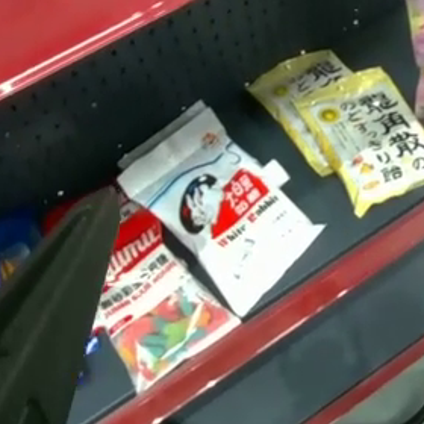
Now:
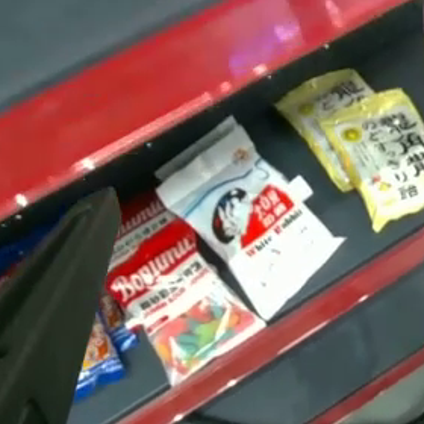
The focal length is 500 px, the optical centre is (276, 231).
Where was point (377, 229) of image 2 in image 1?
[360, 214]
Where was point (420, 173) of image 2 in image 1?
[403, 153]
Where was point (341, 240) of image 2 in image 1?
[321, 227]
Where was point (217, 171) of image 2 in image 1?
[184, 157]
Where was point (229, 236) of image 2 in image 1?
[198, 226]
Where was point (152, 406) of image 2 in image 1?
[119, 414]
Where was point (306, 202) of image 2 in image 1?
[282, 187]
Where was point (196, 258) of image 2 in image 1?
[161, 250]
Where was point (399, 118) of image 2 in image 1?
[379, 98]
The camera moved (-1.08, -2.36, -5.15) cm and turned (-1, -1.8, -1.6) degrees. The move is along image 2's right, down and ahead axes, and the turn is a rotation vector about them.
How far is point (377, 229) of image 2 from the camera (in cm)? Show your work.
Same point in image 1: (360, 214)
Lens distortion: small
Corrected for the turn = (360, 214) rotated by (1, 1.8, 1.6) degrees = (377, 208)
Disparity in y = 208 − 229 = -21 px
Pixels from centre = 208 − 231 = -23 px
Depth = (focal length × move down − pixels from centre × move ahead) ÷ disparity = (500 × (-2.36) − (-23) × (-5.15)) ÷ (-21) = (-1180 − 118.45) ÷ (-21) = -1298.45 ÷ (-21) = 61.8 cm
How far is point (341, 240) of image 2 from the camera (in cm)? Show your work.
Same point in image 1: (321, 227)
Lens distortion: small
Corrected for the turn = (321, 227) rotated by (1, 1.8, 1.6) degrees = (337, 220)
Disparity in y = 220 − 240 = -20 px
Pixels from centre = 220 − 231 = -11 px
Depth = (focal length × move down − pixels from centre × move ahead) ÷ disparity = (500 × (-2.36) − (-11) × (-5.15)) ÷ (-20) = (-1180 − 56.65) ÷ (-20) = -1236.65 ÷ (-20) = 61.8 cm
